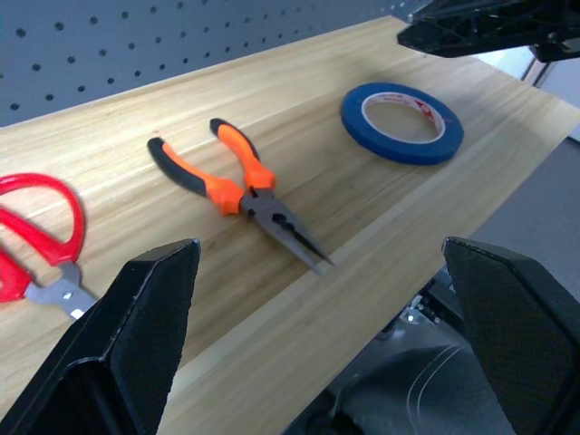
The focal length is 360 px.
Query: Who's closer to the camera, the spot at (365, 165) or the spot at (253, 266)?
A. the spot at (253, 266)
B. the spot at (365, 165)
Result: A.
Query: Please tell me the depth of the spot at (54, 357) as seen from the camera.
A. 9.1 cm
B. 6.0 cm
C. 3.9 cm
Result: B.
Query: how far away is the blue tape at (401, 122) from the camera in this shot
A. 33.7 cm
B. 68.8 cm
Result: A.
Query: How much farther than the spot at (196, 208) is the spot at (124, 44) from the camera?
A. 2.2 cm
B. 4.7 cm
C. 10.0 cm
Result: B.
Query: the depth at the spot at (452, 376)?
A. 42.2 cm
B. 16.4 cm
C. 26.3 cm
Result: C.
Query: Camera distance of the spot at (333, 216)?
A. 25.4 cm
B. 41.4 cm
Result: A.
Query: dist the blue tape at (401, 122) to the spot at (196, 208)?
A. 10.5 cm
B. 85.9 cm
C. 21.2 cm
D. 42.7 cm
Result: C.
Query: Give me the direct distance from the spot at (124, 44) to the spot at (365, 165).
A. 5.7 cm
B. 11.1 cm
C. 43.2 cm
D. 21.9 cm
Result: D.
